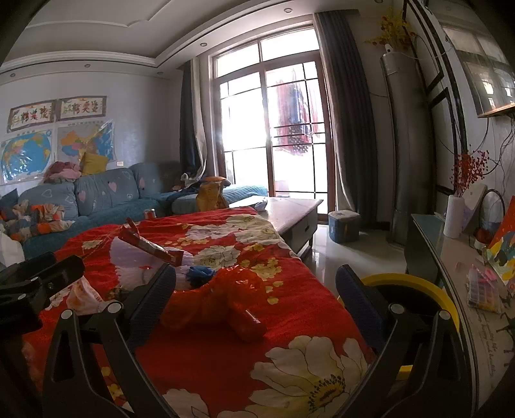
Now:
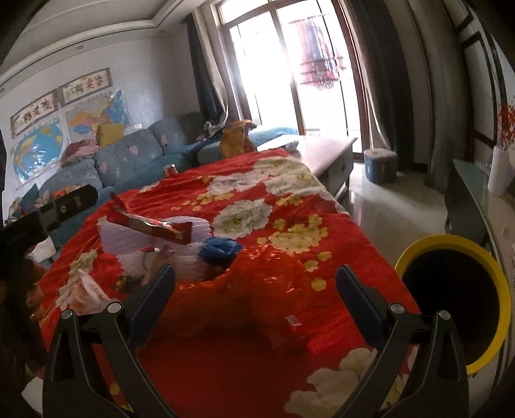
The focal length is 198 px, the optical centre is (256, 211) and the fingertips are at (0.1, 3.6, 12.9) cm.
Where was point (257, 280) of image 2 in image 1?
[231, 283]
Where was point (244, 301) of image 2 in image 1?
[222, 298]
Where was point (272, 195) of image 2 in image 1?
[240, 243]
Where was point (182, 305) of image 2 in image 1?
[176, 305]
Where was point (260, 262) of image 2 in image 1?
[234, 273]
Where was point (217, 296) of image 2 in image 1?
[202, 297]
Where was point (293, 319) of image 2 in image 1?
[254, 317]
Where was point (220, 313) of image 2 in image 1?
[204, 309]
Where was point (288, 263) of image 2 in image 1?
[250, 275]
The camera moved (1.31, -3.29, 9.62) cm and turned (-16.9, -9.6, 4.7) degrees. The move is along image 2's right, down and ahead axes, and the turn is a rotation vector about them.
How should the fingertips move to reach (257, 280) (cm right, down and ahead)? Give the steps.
Same point in image 1: (231, 283)
Lens distortion: small
Without the rotation = (231, 283) rotated by (16.9, 9.6, -4.7) degrees = (268, 222)
Disparity in y = 222 − 280 = -58 px
Pixels from centre = 222 − 211 = 11 px
Depth = (focal length × move down − pixels from centre × move ahead) ÷ disparity = (198 × (-3.29) − 11 × 9.62) ÷ (-58) = (-651.42 − 105.82) ÷ (-58) = -757.24 ÷ (-58) = 13.1 cm
Right of the camera = (x − centre x) × depth ÷ focal length = (257 − 256) × 13.1 ÷ 198 = 0.1 cm
Down from the camera = (y − centre y) × depth ÷ focal length = (280 − 211) × 13.1 ÷ 198 = 4.6 cm
Offset = (right, down, depth) − fingertips = (0.1, 4.6, 13.1) − (0.1, 3.6, 12.9) = (0.0, 1.0, 0.2) cm
Between the fingers? maybe
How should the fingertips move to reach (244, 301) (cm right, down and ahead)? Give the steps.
Same point in image 1: (222, 298)
Lens distortion: small
Without the rotation = (222, 298) rotated by (16.9, 9.6, -4.7) degrees = (261, 235)
Disparity in y = 235 − 301 = -66 px
Pixels from centre = 235 − 211 = 24 px
Depth = (focal length × move down − pixels from centre × move ahead) ÷ disparity = (198 × (-3.29) − 24 × 9.62) ÷ (-66) = (-651.42 − 230.88) ÷ (-66) = -882.3 ÷ (-66) = 13.4 cm
Right of the camera ≈ -0.8 cm
Down from the camera ≈ 6.5 cm
Offset = (right, down, depth) − fingertips = (-0.8, 6.5, 13.4) − (0.1, 3.6, 12.9) = (-0.9, 2.9, 0.5) cm
Between the fingers? no
